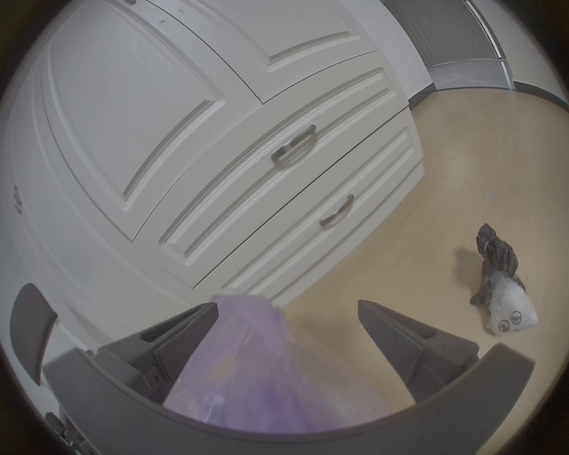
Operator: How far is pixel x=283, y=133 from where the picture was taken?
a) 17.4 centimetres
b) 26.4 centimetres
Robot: b)
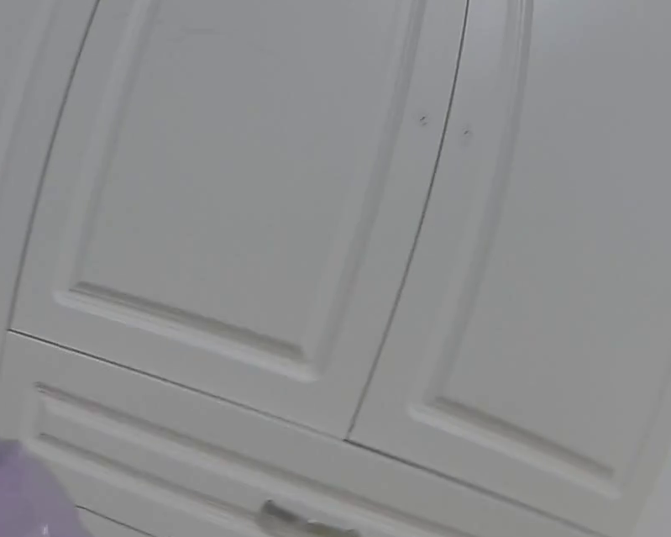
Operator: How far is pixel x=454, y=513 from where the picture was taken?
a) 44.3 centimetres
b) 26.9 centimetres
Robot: a)
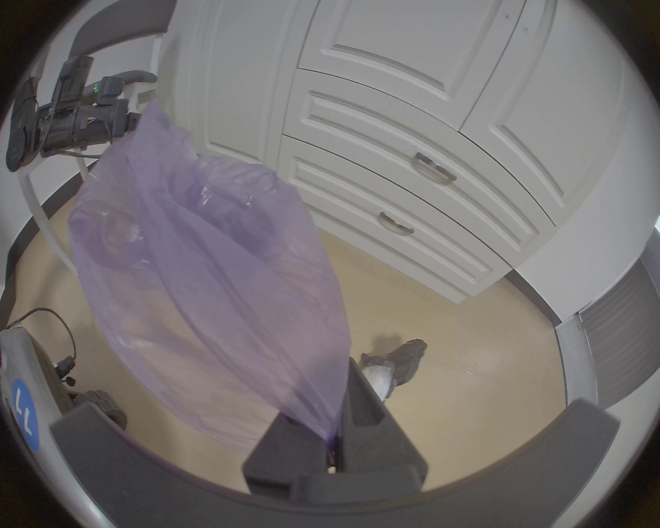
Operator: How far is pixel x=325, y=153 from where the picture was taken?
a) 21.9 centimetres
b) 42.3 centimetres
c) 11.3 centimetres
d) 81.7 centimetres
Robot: b)
